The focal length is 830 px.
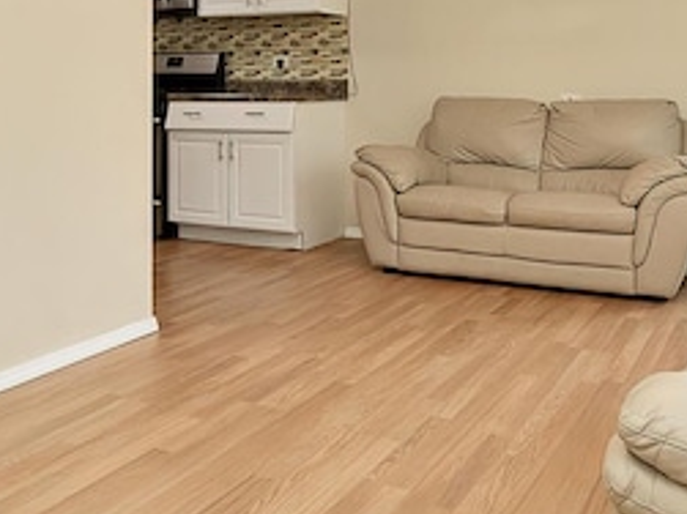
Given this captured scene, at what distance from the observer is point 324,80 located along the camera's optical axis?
5.57m

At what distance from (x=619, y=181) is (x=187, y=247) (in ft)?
9.03

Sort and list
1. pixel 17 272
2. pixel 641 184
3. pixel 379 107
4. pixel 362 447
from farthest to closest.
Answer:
pixel 379 107, pixel 641 184, pixel 17 272, pixel 362 447

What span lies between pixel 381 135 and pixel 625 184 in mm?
1941

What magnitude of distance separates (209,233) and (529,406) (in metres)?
3.37

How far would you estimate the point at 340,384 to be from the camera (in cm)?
297

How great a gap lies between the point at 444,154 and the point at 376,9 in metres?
1.21

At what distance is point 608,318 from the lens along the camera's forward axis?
149 inches

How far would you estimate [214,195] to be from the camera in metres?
5.43

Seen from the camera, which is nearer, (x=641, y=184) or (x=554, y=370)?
(x=554, y=370)

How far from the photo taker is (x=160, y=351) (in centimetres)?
338

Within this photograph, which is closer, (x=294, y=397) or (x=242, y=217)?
(x=294, y=397)

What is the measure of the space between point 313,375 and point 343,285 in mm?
1381

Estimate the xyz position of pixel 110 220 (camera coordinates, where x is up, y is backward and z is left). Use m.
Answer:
(0.16, -3.38, 0.94)

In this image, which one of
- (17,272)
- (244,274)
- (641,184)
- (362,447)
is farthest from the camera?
(244,274)

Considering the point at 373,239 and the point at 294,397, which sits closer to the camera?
the point at 294,397

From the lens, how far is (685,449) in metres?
1.01

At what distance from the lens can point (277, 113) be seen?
201 inches

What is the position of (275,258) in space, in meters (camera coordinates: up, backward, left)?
(0.01, -5.12, 0.42)

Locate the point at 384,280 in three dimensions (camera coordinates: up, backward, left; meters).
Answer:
(-0.11, -4.53, -0.22)

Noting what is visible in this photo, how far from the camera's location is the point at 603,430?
101 inches

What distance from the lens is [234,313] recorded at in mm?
3914

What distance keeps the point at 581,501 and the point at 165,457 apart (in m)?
1.13
